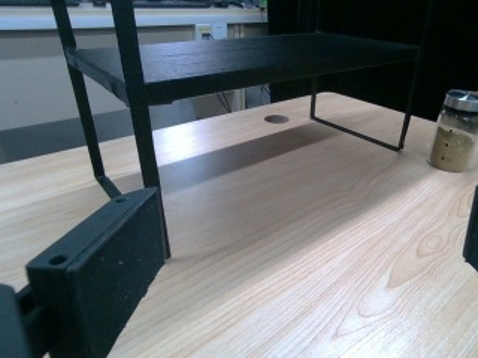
Against the small jar, is the black shelf rack located at (157, 73) positioned right or left in this shot? Left
Looking at the small jar, would the black shelf rack located at (157, 73) have to come closer to the camera or go farther from it to end up there? Farther
